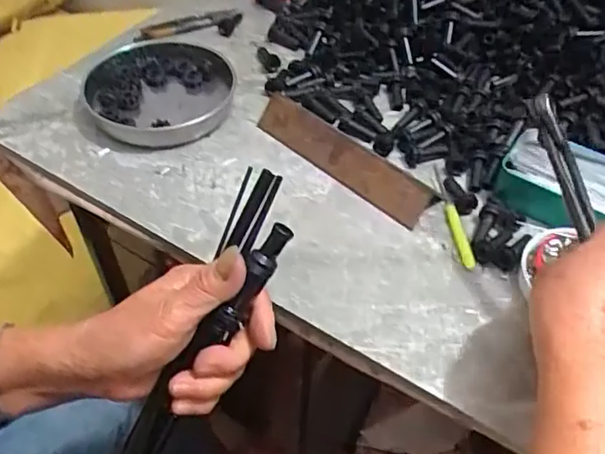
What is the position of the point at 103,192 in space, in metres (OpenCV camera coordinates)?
(-0.173, -0.030, 0.499)

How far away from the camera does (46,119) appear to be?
1.856 ft

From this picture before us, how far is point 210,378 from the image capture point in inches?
13.77

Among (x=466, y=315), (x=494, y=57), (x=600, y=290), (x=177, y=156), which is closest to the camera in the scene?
(x=600, y=290)

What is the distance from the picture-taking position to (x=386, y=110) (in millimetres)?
578

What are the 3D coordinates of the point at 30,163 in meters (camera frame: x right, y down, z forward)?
(-0.252, -0.059, 0.532)

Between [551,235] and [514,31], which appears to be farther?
[514,31]

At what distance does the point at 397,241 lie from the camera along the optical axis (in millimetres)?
460

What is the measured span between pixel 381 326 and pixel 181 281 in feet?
0.49

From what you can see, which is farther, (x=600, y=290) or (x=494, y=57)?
(x=494, y=57)

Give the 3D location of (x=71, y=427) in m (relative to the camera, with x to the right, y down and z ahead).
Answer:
(-0.238, 0.206, 0.592)

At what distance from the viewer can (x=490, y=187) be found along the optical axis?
494mm

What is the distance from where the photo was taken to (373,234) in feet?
1.53

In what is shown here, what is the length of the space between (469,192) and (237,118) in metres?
0.23

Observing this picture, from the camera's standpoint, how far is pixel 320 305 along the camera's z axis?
0.42m

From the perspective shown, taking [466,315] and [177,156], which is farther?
[177,156]

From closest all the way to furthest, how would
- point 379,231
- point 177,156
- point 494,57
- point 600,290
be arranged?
point 600,290
point 379,231
point 177,156
point 494,57

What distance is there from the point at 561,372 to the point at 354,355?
15.8cm

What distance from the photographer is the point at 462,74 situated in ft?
1.98

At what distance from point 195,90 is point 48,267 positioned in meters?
0.59

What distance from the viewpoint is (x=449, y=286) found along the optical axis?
434 mm

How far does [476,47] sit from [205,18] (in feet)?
1.03

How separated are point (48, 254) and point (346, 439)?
0.61 metres
